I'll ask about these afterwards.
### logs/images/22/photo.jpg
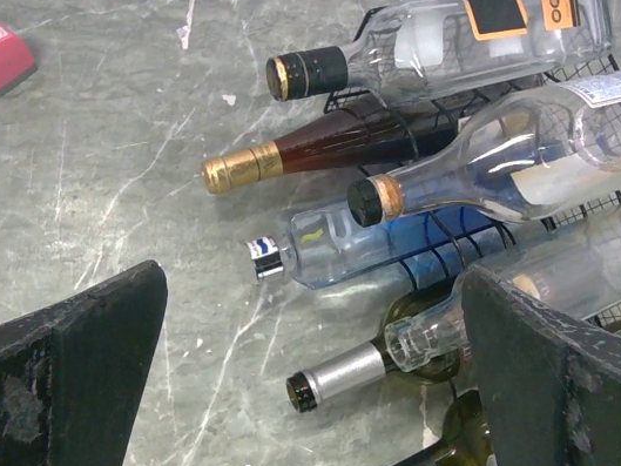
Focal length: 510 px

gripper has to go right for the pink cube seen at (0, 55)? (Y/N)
N

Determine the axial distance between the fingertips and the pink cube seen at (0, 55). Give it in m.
around 0.259 meters

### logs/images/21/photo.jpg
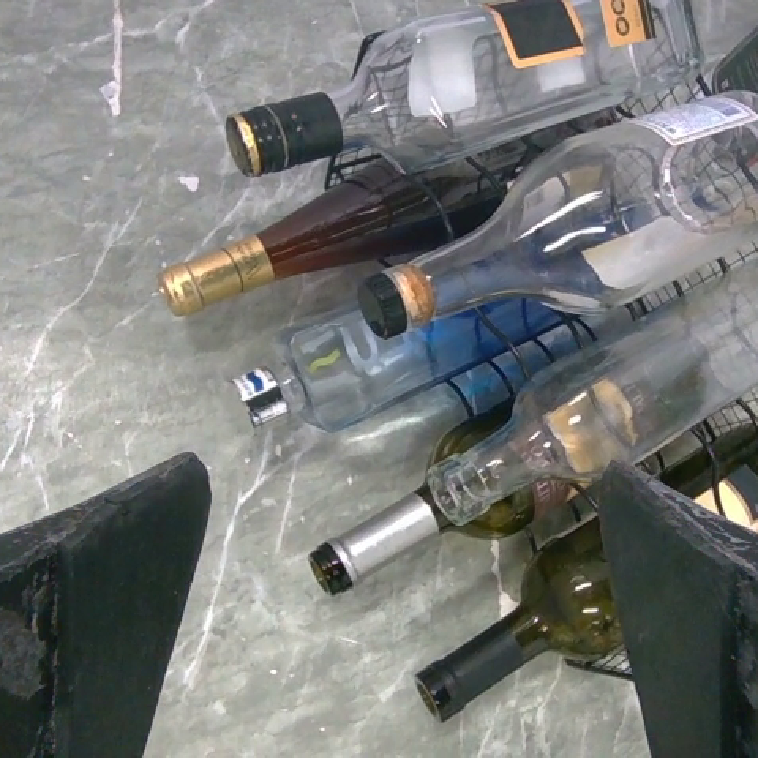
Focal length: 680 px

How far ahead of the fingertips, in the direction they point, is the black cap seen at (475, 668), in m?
around 0.034 meters

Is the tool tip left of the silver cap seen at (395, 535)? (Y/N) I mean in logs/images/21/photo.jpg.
N

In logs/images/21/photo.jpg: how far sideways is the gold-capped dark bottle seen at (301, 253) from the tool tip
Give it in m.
left 0.074 meters

